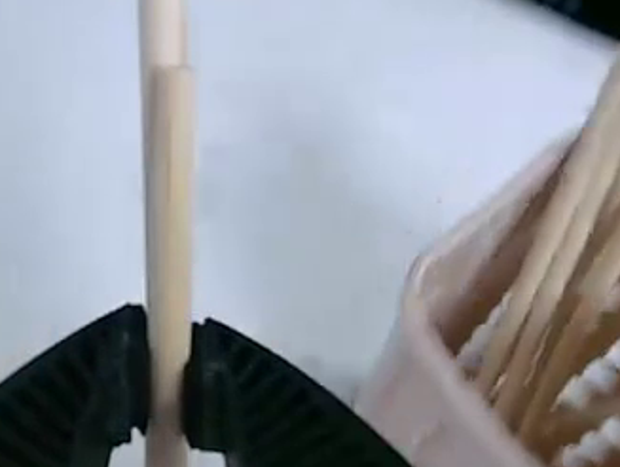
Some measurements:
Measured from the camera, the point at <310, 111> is 40.9 cm away.
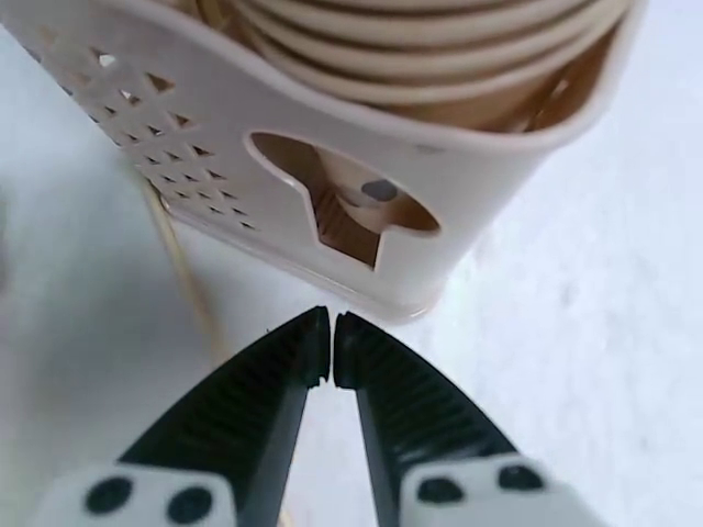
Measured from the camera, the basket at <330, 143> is 9.7 cm away.
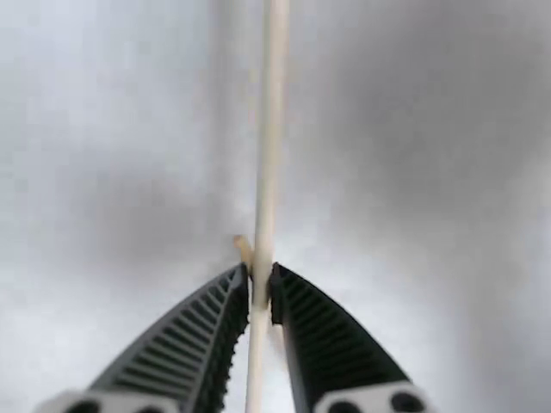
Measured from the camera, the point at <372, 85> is 10.8 cm away.
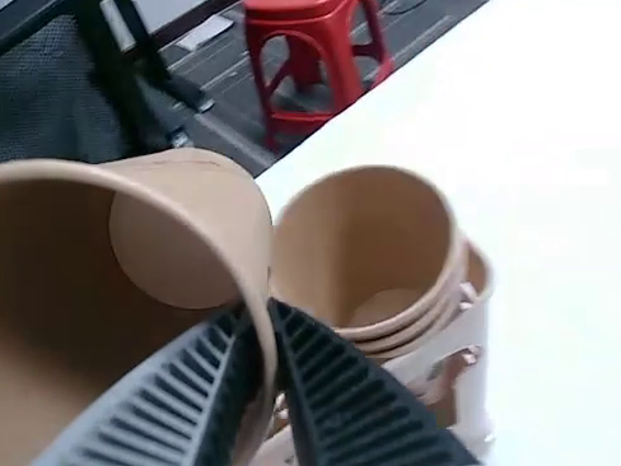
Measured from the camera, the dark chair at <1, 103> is 53.1 cm away.
